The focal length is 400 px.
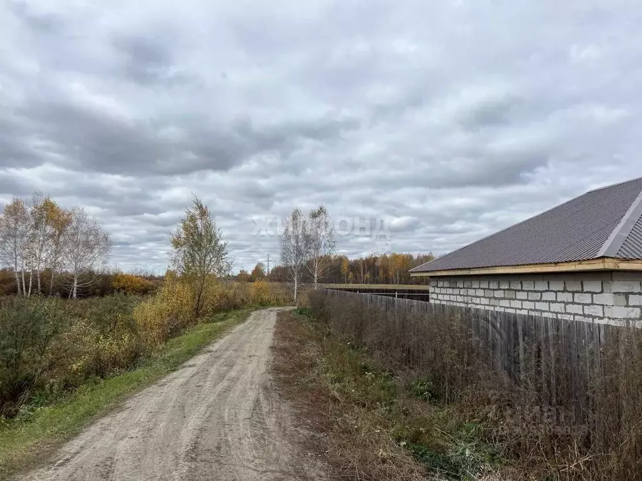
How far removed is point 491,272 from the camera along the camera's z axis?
828cm

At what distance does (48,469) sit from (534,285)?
7.69 meters

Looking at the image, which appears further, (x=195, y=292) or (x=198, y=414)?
(x=195, y=292)

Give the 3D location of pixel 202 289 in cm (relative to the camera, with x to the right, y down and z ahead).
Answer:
(-618, 254, 2069)

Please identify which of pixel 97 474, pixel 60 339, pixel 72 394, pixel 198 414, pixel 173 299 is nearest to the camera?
pixel 97 474

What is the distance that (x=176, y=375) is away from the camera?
8367 millimetres

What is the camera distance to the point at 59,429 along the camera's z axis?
5398mm

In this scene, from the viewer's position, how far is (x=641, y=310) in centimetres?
545

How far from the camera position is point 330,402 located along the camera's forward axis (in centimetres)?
639

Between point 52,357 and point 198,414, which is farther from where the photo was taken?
point 52,357

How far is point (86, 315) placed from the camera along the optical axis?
2097cm

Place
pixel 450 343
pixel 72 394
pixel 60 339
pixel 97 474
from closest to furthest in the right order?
pixel 97 474 < pixel 450 343 < pixel 72 394 < pixel 60 339

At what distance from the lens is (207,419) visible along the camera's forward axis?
5.52 meters

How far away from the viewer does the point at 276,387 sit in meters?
7.35

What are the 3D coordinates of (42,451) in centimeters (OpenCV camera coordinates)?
(-325, 246, 462)

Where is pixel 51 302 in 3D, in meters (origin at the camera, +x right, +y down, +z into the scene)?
(-7.14, 1.64, 10.50)

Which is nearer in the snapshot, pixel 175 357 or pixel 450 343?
pixel 450 343

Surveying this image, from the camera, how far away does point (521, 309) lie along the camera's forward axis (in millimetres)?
7703

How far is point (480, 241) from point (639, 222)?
6.03 m

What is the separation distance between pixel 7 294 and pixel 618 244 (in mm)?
38235

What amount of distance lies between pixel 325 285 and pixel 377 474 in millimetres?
36135

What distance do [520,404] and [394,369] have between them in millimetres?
3918

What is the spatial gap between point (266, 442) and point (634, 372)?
3.89 meters
